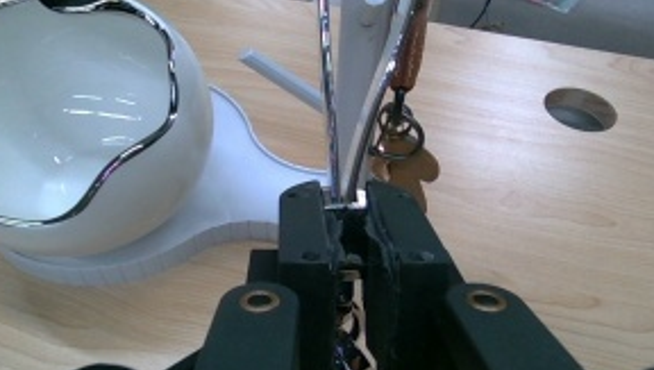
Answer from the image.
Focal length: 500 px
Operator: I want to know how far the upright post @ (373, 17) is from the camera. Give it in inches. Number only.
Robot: 4.7
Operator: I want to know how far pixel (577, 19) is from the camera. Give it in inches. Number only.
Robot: 69.3
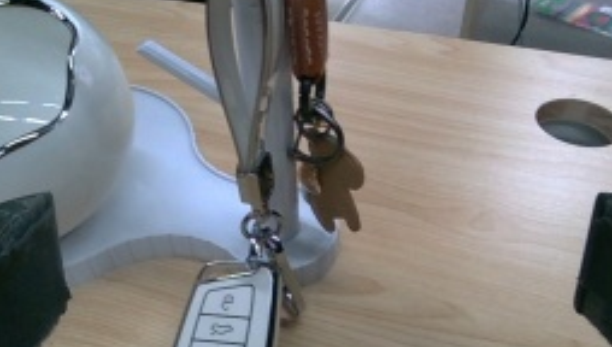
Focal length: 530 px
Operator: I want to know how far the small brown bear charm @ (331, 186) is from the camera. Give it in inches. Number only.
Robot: 8.9
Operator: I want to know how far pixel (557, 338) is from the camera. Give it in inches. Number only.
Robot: 8.8
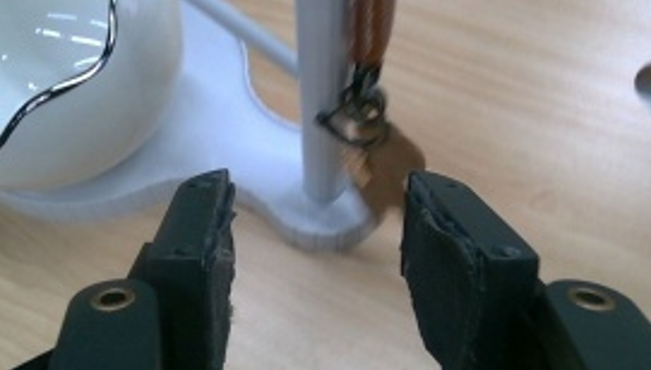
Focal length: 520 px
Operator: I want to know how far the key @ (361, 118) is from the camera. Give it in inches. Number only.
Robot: 7.4
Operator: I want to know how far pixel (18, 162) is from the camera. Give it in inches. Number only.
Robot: 7.4
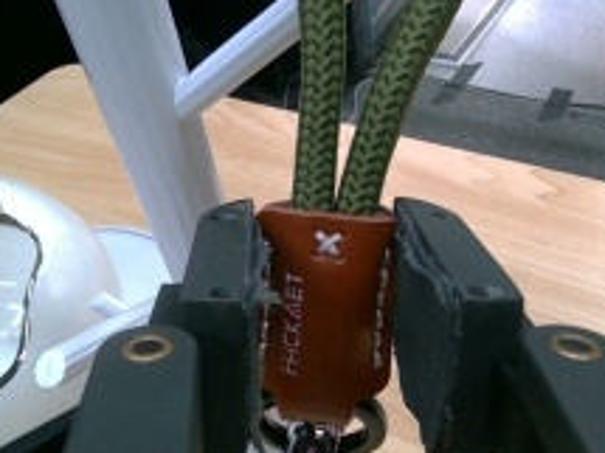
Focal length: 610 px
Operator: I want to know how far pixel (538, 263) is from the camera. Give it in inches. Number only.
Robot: 12.7
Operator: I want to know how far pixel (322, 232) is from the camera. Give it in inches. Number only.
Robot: 3.5
